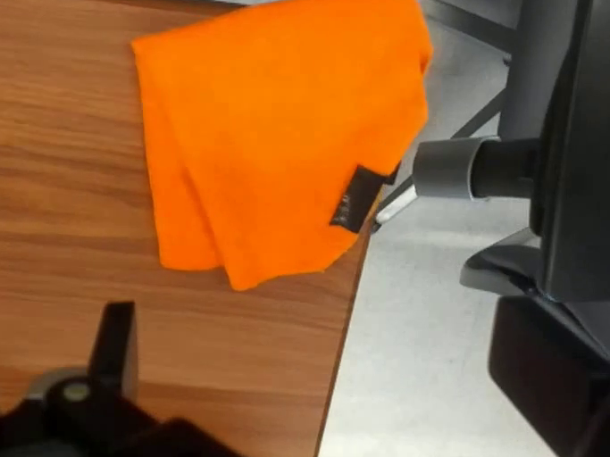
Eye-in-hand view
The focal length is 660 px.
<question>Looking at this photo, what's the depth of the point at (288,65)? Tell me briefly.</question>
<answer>38 centimeters, roughly.</answer>
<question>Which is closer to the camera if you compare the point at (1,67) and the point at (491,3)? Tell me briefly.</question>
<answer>The point at (1,67) sits closer.</answer>
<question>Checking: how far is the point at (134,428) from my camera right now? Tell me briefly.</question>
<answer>Depth: 10 centimeters.</answer>
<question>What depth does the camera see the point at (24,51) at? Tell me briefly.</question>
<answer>That's 36 centimeters.</answer>
